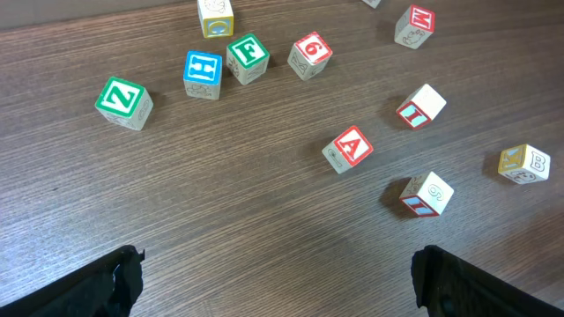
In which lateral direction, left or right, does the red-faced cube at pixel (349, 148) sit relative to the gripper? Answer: Right.
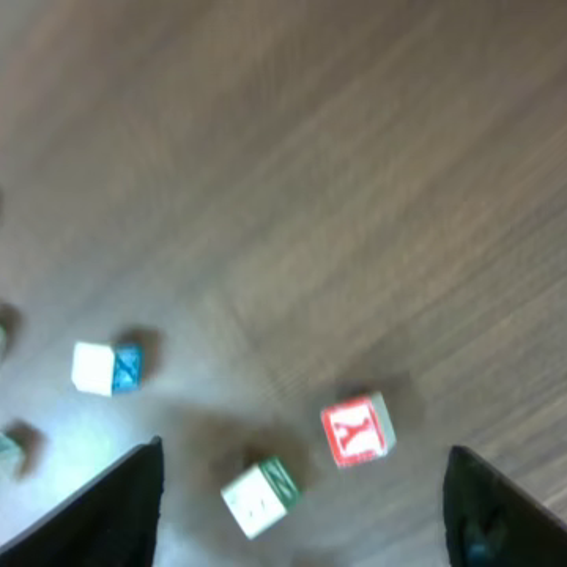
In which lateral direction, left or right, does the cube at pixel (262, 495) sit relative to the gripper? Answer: Left.
